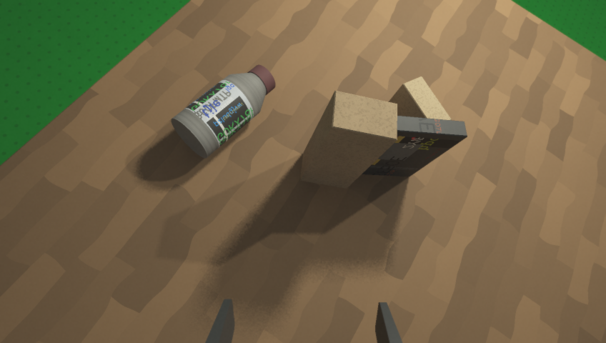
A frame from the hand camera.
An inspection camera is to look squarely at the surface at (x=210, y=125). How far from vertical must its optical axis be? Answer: 28 deg
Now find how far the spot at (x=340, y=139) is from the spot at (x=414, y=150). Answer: 9.2 centimeters
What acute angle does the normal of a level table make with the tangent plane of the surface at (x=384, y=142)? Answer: 0 deg
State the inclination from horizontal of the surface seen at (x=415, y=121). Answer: 1 deg
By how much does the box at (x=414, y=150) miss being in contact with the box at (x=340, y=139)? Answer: 0.5 centimeters
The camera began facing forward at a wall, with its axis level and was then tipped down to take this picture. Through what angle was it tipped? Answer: 67 deg
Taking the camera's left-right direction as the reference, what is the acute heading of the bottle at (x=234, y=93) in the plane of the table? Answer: 49 deg
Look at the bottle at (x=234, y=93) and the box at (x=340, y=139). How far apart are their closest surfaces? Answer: 6.0 centimeters
